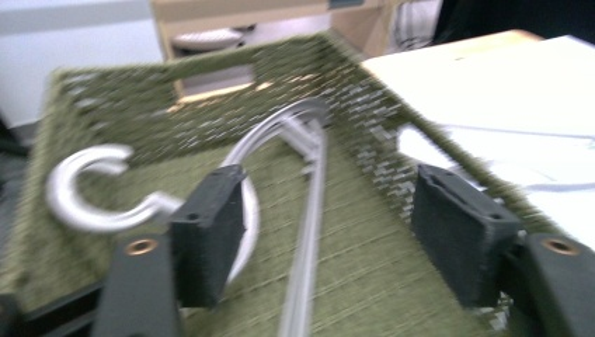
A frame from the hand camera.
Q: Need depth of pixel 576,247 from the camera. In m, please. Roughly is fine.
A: 0.06 m
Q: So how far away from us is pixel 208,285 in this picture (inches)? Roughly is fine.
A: 3 in
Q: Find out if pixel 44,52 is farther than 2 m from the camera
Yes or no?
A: no
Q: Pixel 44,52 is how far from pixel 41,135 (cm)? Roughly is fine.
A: 122 cm
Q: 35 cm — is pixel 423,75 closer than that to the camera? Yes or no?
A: no
